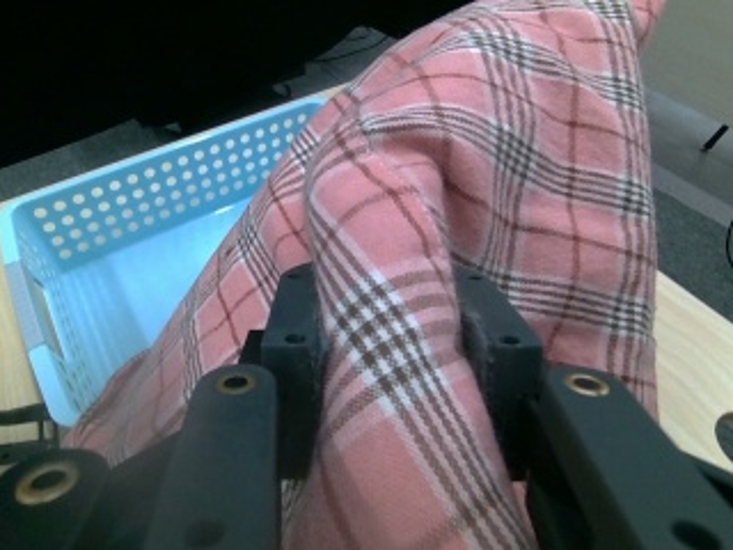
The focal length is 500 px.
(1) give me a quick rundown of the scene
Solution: A dark two-jaw gripper is pinching a pink plaid cloth that fills much of the view. A light blue plastic basket sits to the left on a light wood surface, with the cloth hanging over part of it. The background is mostly dark, with some grey floor visible.
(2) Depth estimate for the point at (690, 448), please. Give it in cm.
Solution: 36.0cm
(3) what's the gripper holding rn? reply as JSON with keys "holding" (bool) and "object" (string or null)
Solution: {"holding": true, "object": "pink plaid cloth"}
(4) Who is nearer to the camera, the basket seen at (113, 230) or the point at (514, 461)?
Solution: The point at (514, 461)
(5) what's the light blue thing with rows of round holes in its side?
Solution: It's a plastic basket.
